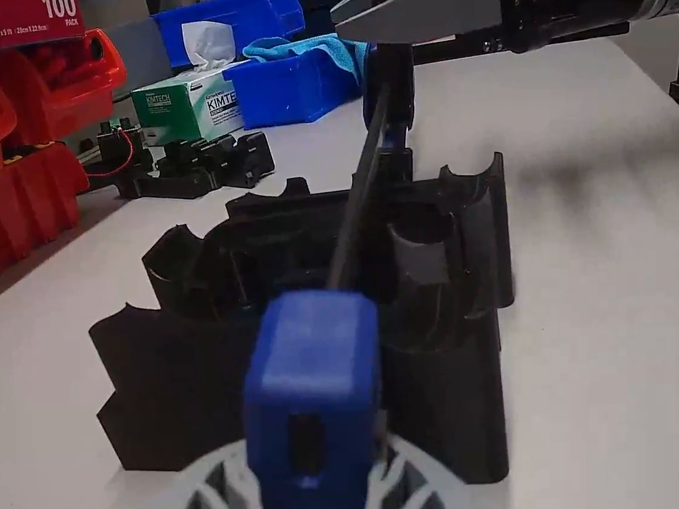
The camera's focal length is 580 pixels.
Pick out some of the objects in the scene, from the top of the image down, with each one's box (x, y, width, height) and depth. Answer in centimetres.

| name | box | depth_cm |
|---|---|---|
| blue cloth | [243, 33, 125, 51] | 70.2 |
| blue plastic bin | [224, 50, 136, 79] | 66.0 |

